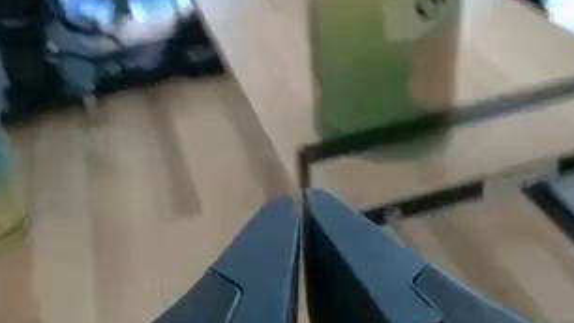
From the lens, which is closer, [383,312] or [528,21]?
[383,312]

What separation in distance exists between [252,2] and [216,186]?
155 mm

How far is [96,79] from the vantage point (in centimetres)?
61.3

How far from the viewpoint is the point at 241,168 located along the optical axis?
1.699 feet

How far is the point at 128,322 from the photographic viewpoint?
396mm

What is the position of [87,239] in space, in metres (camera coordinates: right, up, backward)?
(-0.153, -0.059, -0.458)

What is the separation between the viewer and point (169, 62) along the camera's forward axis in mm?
633

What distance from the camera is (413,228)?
0.45 m

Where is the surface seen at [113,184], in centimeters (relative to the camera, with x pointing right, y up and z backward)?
(-14.8, -1.9, -50.8)

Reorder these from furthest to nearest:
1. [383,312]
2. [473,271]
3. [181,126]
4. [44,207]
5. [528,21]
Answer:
[181,126], [44,207], [473,271], [528,21], [383,312]

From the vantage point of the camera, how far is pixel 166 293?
413 millimetres

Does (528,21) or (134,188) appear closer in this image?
(528,21)

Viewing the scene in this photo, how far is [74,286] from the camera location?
421 mm

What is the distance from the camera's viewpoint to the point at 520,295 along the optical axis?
400 millimetres

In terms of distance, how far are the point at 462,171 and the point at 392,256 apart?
0.20 meters

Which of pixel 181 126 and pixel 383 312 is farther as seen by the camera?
pixel 181 126

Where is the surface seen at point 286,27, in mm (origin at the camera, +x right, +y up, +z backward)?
(-1, 88, -395)

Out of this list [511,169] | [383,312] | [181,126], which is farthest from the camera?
[181,126]

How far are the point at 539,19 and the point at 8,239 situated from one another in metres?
0.40

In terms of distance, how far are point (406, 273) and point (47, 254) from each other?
1.389 feet

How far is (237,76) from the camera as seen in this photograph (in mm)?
349

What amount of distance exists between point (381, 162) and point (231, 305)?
0.21 metres

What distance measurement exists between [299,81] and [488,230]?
19.4 centimetres
